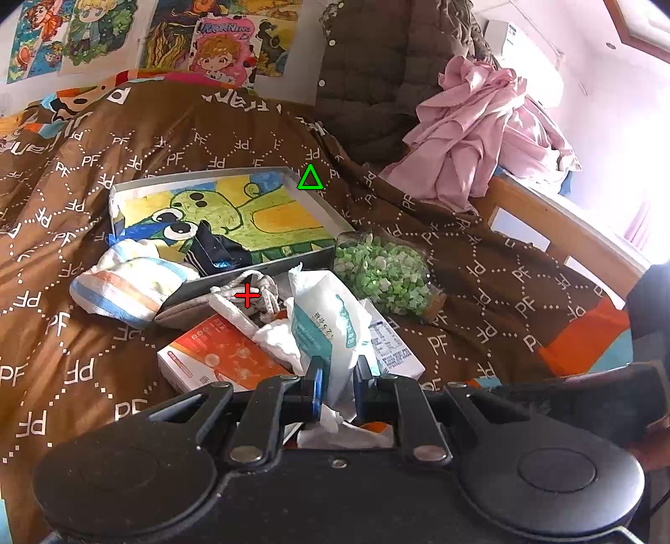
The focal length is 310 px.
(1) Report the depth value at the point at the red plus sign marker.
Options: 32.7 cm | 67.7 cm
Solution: 32.7 cm
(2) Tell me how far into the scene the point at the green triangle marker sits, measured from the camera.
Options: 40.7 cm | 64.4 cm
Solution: 64.4 cm
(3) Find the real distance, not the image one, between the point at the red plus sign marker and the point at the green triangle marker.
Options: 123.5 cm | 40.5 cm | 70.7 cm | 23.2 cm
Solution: 40.5 cm
